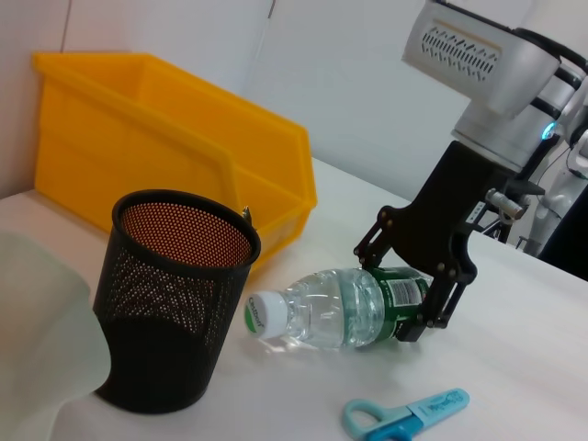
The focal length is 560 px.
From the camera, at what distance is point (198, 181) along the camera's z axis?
1.326 ft

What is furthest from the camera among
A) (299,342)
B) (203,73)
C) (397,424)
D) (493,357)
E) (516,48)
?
(203,73)

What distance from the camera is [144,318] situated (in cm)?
29.3

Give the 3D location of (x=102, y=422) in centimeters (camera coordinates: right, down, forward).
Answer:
(-10.0, 10.8, 30.4)

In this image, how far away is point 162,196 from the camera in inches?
13.20

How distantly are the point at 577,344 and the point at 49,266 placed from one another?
51.8 centimetres

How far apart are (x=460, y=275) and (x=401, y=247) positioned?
48mm

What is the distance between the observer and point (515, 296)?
25.11 inches

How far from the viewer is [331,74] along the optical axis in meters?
0.809

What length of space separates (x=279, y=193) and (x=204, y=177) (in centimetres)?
12.3

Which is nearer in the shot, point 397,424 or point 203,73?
point 397,424

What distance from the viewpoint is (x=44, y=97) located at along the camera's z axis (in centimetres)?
44.8

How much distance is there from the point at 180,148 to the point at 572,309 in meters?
0.508

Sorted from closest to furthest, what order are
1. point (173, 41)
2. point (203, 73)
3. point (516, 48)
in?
point (516, 48)
point (173, 41)
point (203, 73)

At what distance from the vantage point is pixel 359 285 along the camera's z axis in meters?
0.422

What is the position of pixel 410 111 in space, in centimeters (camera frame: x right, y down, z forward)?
(17.4, -15.8, 79.7)

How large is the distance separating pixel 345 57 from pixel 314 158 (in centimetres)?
15.8

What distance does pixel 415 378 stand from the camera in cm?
43.7

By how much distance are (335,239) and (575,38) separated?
412 millimetres

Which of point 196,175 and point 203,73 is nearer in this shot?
point 196,175

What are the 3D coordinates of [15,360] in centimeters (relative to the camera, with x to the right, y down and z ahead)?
(-14.6, 7.4, 30.3)

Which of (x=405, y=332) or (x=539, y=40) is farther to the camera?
(x=405, y=332)

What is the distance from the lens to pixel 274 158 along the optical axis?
0.512 m
